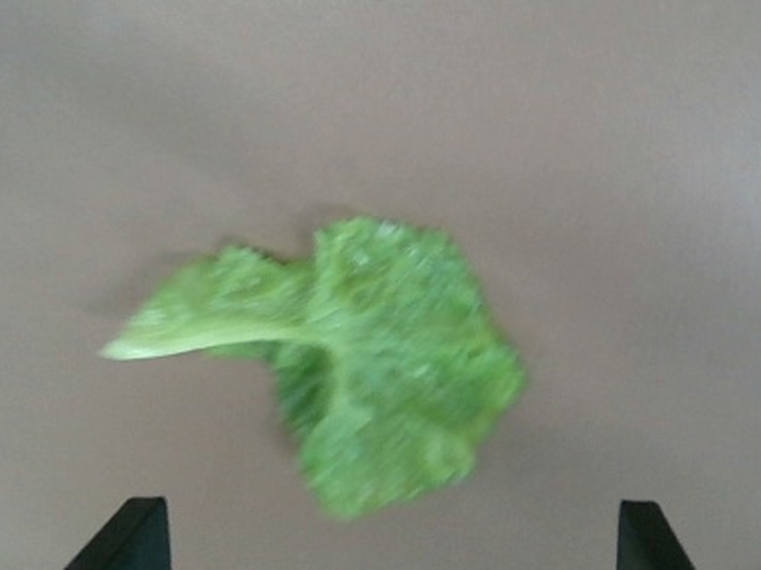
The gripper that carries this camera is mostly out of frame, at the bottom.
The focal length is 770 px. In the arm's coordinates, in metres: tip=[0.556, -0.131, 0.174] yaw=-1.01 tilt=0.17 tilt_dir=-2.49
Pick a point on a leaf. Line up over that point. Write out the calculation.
Leaf: at (384, 349)
Going straight down, the gripper lands at: (410, 300)
Error right in the picture ~ -0.012 m
Error up in the picture ~ -0.019 m
Picture right, in the arm's axes = (cos(yaw), sin(yaw)) = (cos(-1.01), sin(-1.01)) = (0.532, -0.847)
Picture up, in the arm's axes = (-sin(yaw), cos(yaw)) = (0.847, 0.532)
Move = error right * picture right + error up * picture up = -0.012 * (0.532, -0.847) + (-0.019) * (0.847, 0.532) = (-0.022, 0.000) m
Goal = tip + move = (0.556, -0.131) + (-0.022, 0.000) = (0.534, -0.131) m
Length of the move = sqrt((-0.022)**2 + 0.000**2) = 0.022 m
Lined up before the move (within 0.02 m)? 0.022 >= 0.02, so no
